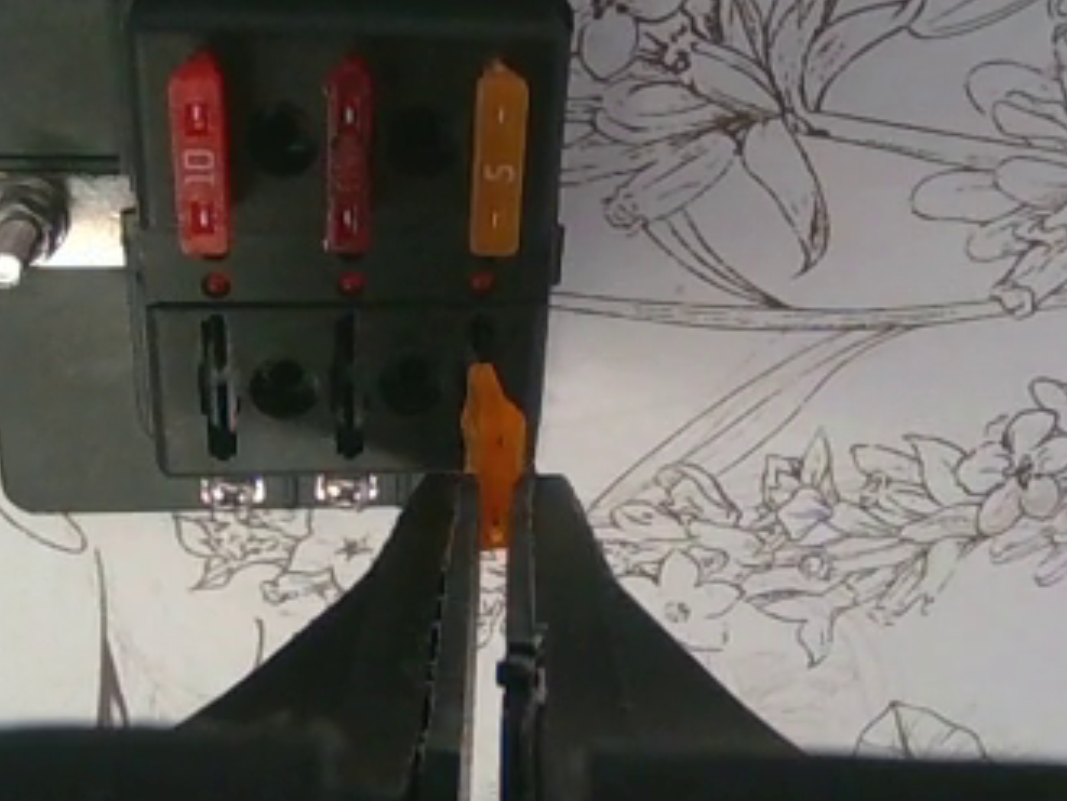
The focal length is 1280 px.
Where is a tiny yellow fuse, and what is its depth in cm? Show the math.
Position in the image: (501, 92)
Endpoints: (494, 258), (504, 63)
Size in the image = √((504 - 494)² + (258 - 63)²) = 195 px
Real size ≈ 2.1 cm
Depth = focal length × real size / size in the image = 1280 × 2.1 / 195 = 13.8 cm
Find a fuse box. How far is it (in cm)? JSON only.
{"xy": [261, 76], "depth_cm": 13.2}
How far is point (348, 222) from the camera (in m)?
0.137
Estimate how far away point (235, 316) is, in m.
0.143
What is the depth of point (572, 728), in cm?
7.7
